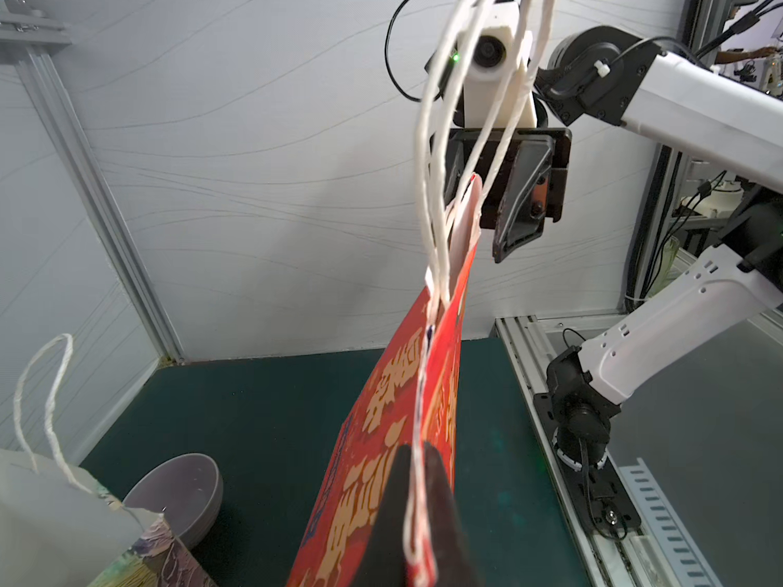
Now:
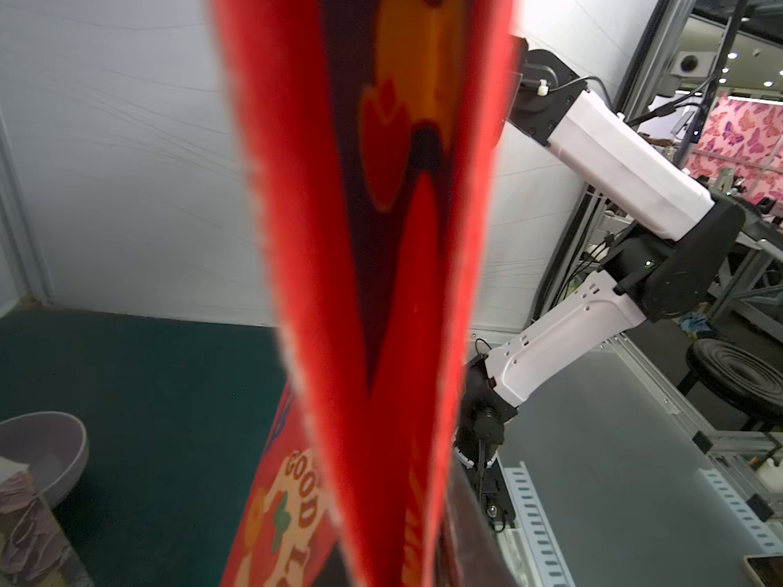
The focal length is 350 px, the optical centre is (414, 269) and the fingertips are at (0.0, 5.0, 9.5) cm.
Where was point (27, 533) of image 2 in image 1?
[173, 571]
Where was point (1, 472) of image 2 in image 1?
[147, 521]
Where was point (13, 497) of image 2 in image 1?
[157, 542]
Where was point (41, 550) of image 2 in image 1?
[187, 583]
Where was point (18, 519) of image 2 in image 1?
[164, 560]
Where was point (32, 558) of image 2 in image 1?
out of view
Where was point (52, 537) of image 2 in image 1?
[193, 572]
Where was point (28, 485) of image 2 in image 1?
[166, 530]
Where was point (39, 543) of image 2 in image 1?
[184, 577]
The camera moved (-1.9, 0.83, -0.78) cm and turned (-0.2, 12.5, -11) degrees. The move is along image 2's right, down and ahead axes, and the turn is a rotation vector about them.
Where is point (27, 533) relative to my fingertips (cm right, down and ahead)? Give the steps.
Match in image 1: (173, 571)
Lens distortion: small, but non-square pixels can throw off triangulation
Depth ≈ 18.5 cm
Right of the camera ≈ -20.6 cm
Down from the camera ≈ 13.2 cm
Offset = (right, down, depth) - fingertips = (-20.6, 13.2, 18.5) - (0.0, 5.0, 9.5) = (-20.6, 8.2, 9.0) cm
Would the fingertips close on that exact spot? no
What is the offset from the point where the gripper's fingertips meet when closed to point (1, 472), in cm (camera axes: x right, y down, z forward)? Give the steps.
Match in image 1: (147, 521)
Lens distortion: small
With the camera's turn undone = (147, 521) rotated by (0.2, -12.5, 11) degrees = (-60, 505)
Shift in x = -60 - 1 = -61 px
Pixels from centre = -60 - 414 = -474 px
Depth = (focal length · move right - pixels from centre · move ahead) / shift = (350 · (-1.9) - (-474) · (-0.78)) / (-61) = (-665 - 369.72) / (-61) = -1034.72 / (-61) = 17.0 cm
Right of the camera ≈ -20.2 cm
Down from the camera ≈ 9.4 cm
Offset = (right, down, depth) - fingertips = (-20.2, 9.4, 17.0) - (0.0, 5.0, 9.5) = (-20.2, 4.4, 7.5) cm
Would the fingertips close on that exact spot? no
